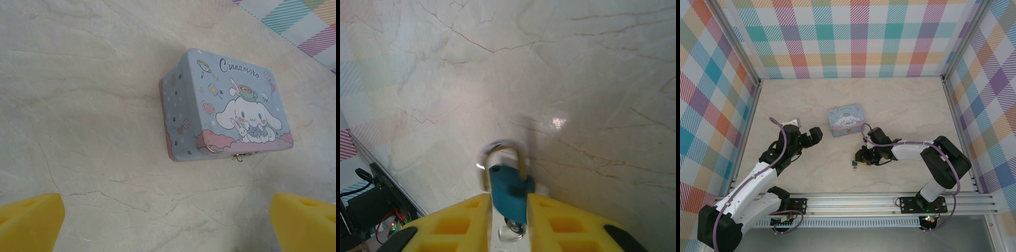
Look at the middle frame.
distance camera to the padlock seen at 507,184	98 mm
viewer distance to the point at 569,82	69 mm
closest to lens, the point at 565,32 or the point at 408,56	the point at 565,32
straight-line distance the point at 408,56 to the padlock seen at 507,184	113 mm
depth to the point at 448,60	113 mm
the point at 410,171 depth value	253 mm
estimated depth of the point at 589,160	74 mm
the point at 450,243 camera depth	59 mm
